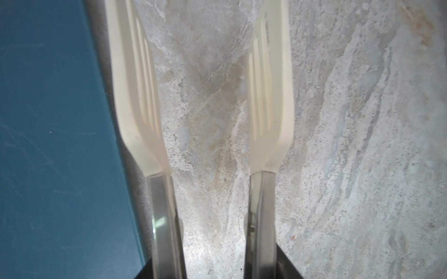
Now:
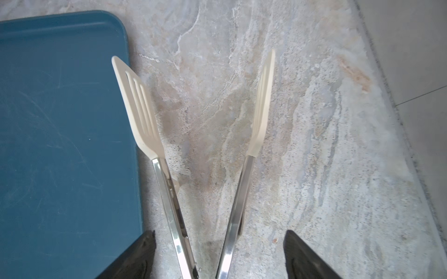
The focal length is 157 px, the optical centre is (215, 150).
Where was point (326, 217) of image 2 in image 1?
[352, 210]
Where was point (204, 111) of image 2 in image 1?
[206, 84]
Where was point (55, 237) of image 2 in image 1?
[35, 253]
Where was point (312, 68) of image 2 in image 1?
[358, 11]
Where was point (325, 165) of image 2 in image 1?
[358, 150]
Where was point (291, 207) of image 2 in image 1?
[313, 202]
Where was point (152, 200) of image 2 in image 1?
[148, 203]
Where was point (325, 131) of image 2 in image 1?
[363, 106]
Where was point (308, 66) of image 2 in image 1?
[353, 7]
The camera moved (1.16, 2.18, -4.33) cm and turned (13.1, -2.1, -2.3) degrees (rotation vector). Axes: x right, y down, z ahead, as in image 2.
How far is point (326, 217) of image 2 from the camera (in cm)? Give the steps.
Same point in image 1: (352, 210)
Lens distortion: small
Corrected for the turn = (352, 210) rotated by (-13.1, 2.1, 2.3) degrees = (378, 266)
Disparity in x = 378 - 326 = 52 px
Pixels from centre = 378 - 215 = 163 px
Depth = (focal length · move right - pixels from centre · move ahead) / disparity = (157 · 1.16 - 163 · (-4.33)) / 52 = (182.12 - (-705.79)) / 52 = 887.91 / 52 = 17.1 cm
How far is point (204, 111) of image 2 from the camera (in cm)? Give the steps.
Same point in image 1: (206, 84)
Lens distortion: small
Corrected for the turn = (206, 84) rotated by (-13.1, 2.1, 2.3) degrees = (214, 123)
Disparity in y = 123 - 111 = 12 px
Pixels from centre = 123 - 150 = -27 px
Depth = (focal length · move down - pixels from centre · move ahead) / disparity = (157 · 2.18 - (-27) · (-4.33)) / 12 = (342.26 - 116.91) / 12 = 225.35 / 12 = 18.8 cm
